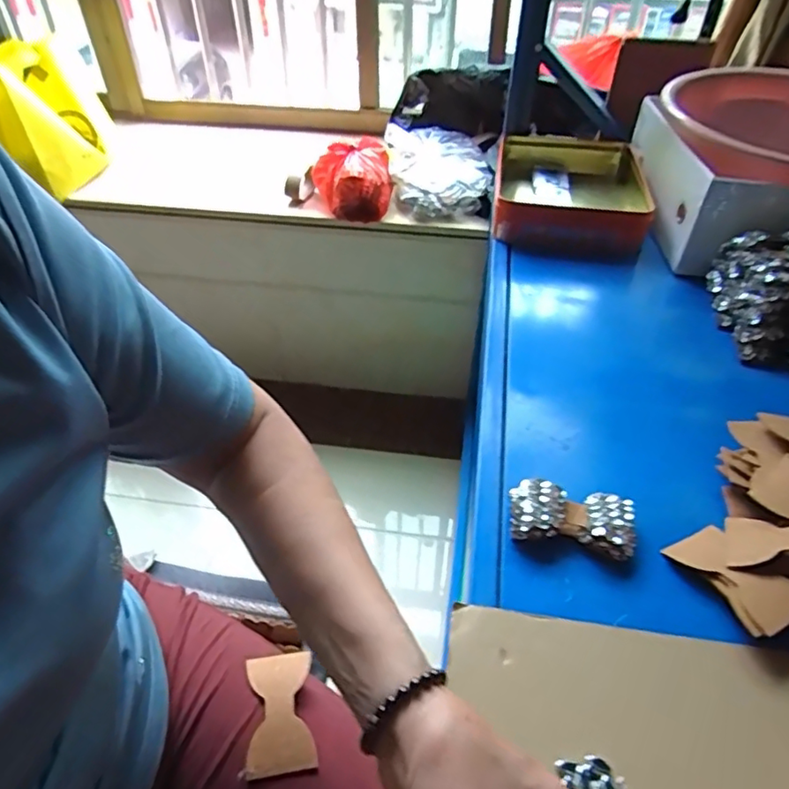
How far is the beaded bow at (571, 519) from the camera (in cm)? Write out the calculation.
Edges: (509, 506), (636, 532)
Physical span ≈ 9.8 cm
Span in the image = sqrt((636 - 509)^2 + (532 - 506)^2) = 130 px
Focal length ≈ 570 px
Depth = focal length * physical span / span in the image = 570 * 9.8 / 130 = 43.0 cm
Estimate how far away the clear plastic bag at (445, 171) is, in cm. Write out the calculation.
Edges: (389, 171), (492, 171)
Physical span ≈ 22.2 cm
Span in the image = 492 - 389 = 103 px
Depth = focal length * physical span / span in the image = 570 * 22.2 / 103 = 122.9 cm
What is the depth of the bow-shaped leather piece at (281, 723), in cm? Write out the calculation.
Edges: (270, 656), (278, 776)
Physical span ≈ 8.6 cm
Span in the image = sqrt((278 - 270)^2 + (776 - 656)^2) = 120 px
Depth = focal length * physical span / span in the image = 570 * 8.6 / 120 = 40.9 cm
